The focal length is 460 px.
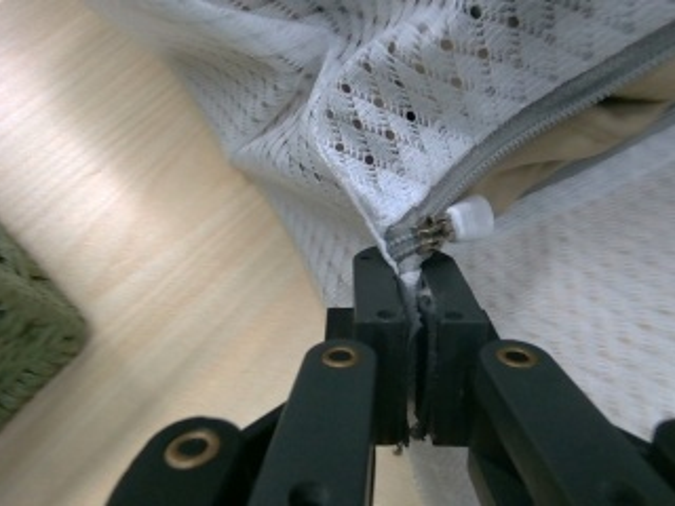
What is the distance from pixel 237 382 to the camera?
13.7 cm

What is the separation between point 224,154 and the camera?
7.33 inches

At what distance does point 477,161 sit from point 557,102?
3.3 cm

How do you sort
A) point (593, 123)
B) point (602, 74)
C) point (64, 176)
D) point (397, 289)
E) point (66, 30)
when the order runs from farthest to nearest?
point (66, 30)
point (64, 176)
point (593, 123)
point (602, 74)
point (397, 289)

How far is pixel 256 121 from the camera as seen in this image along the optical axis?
170 mm

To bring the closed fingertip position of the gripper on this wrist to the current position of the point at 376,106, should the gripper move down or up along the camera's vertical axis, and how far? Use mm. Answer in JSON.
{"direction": "up", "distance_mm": 45}

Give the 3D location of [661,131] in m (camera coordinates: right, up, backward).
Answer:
(0.109, 0.041, -0.148)

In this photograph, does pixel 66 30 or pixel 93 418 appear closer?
pixel 93 418

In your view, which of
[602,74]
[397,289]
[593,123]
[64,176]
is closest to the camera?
[397,289]

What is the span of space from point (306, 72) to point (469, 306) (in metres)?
0.107

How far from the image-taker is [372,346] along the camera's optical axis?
0.078 m

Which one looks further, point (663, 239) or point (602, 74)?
point (663, 239)

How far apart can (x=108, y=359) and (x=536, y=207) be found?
0.477ft

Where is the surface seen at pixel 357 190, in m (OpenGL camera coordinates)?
(0.004, 0.013, -0.099)

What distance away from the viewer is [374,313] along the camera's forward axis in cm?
7.9

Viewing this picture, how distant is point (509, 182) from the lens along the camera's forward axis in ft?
0.456

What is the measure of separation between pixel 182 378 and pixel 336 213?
0.224 ft

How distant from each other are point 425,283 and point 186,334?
3.50 inches

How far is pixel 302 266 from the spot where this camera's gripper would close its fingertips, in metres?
0.048

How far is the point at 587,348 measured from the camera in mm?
121

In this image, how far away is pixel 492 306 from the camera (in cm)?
11.8

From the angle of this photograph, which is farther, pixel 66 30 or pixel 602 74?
pixel 66 30

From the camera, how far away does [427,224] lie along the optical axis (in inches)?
3.91

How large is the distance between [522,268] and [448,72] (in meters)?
0.059

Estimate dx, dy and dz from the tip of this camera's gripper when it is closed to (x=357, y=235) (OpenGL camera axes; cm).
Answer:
(-1.0, 1.3, -1.7)

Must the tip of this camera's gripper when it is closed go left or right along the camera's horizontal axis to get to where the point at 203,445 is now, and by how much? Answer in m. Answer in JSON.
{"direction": "left", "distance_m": 0.033}

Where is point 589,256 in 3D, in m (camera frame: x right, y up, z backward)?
(0.076, -0.001, -0.134)
